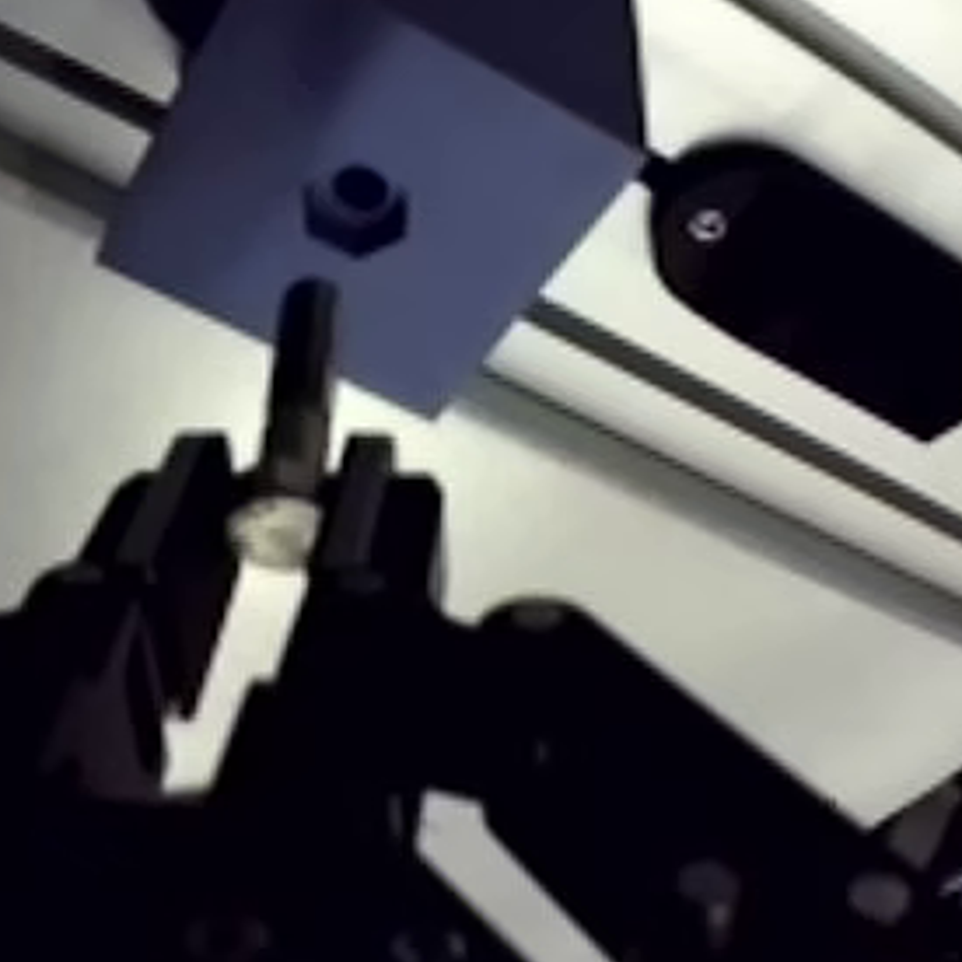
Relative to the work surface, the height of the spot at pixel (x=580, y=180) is 7 centimetres.
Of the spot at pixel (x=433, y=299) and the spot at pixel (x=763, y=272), the spot at pixel (x=433, y=299) is higher.
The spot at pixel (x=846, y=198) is 0 centimetres above the work surface.
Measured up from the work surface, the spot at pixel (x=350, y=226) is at 6 centimetres.
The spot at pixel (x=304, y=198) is 7 centimetres above the work surface.
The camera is 27 centimetres above the work surface.
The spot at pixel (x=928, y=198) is 0 centimetres above the work surface.
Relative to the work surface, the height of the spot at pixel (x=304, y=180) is 7 centimetres.
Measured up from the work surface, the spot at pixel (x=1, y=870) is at 22 centimetres.
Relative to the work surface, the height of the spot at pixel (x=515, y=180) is 7 centimetres.
